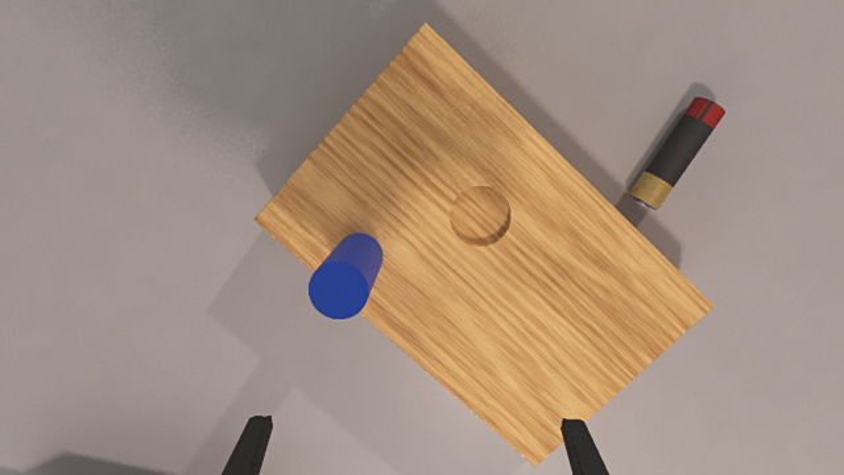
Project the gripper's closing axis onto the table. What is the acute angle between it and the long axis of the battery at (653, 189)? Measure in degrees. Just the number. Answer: 60
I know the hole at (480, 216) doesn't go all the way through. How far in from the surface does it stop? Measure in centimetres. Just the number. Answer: 0.5
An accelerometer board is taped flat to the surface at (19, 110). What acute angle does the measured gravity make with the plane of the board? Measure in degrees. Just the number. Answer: 90
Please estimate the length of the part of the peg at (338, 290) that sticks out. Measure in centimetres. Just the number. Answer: 4.8
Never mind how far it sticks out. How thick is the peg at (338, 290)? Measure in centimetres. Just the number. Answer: 2.0
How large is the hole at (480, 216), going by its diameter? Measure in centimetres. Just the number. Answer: 2.5
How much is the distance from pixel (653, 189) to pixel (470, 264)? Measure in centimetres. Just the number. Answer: 8.8
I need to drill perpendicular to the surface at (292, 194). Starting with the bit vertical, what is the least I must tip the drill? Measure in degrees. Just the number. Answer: 0
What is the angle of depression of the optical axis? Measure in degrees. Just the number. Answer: 78
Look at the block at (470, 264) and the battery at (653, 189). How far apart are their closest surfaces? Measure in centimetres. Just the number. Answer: 1.2
